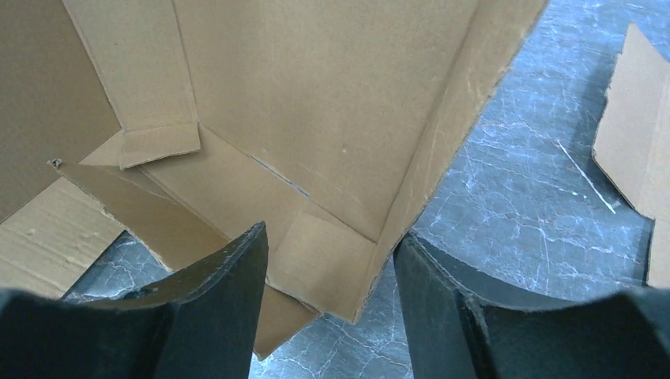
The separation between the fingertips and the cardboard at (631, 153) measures 24.8 centimeters.
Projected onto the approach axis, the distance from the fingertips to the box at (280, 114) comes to 8.6 centimeters.
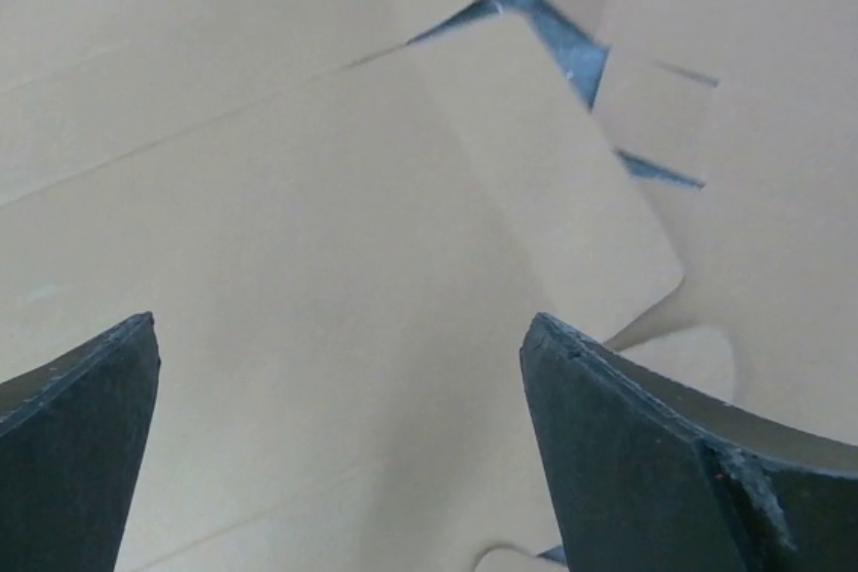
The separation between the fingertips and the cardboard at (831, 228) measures 27.1 centimeters.
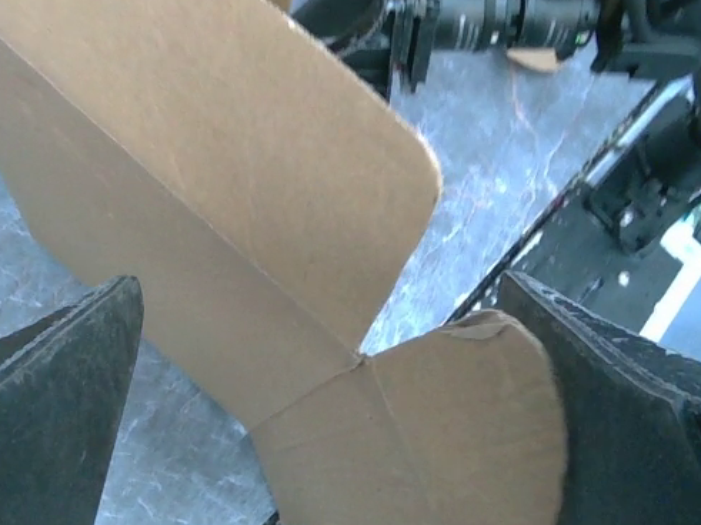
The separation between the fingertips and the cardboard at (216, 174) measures 3.6 centimeters.
